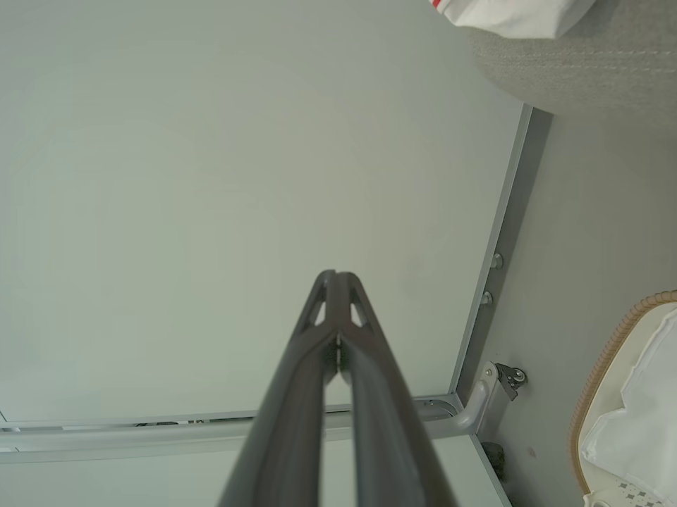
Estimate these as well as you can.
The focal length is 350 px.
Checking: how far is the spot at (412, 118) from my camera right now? about 24.2 inches
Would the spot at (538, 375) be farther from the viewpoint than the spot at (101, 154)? yes
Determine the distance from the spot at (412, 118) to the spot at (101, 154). about 21.3 inches
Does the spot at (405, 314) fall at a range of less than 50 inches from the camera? yes
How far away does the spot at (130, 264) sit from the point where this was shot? about 26.1 inches
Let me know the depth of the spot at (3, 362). about 28.3 inches
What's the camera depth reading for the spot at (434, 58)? about 22.5 inches
